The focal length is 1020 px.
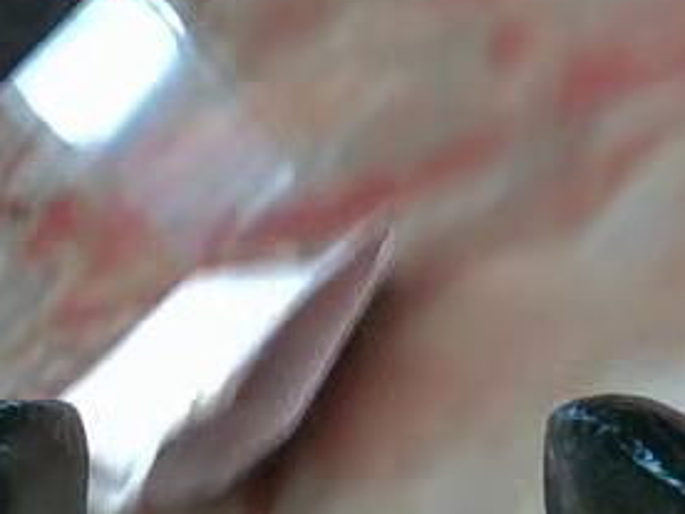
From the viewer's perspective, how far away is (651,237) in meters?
0.24

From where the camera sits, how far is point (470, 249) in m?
0.28

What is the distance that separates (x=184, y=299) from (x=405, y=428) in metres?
0.10

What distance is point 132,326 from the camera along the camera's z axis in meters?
0.37

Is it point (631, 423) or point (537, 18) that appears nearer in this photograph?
point (631, 423)

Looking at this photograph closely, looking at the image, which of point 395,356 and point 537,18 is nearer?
point 395,356

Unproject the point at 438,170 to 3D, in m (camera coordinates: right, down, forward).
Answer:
(0.028, -0.026, 0.315)

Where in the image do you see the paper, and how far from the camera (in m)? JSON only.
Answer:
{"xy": [239, 371], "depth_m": 0.231}

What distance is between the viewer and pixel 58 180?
0.56 metres

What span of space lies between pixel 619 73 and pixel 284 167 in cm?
13.6

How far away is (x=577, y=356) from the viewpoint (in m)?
0.23

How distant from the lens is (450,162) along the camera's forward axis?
0.31 metres

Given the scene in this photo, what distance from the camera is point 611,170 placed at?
26.5 cm

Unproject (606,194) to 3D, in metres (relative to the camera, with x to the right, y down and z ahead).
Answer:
(0.065, -0.015, 0.259)

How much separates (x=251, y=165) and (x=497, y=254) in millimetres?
164

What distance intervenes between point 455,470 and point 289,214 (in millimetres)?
156

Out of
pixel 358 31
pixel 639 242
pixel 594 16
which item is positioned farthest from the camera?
pixel 358 31

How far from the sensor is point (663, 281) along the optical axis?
226 millimetres
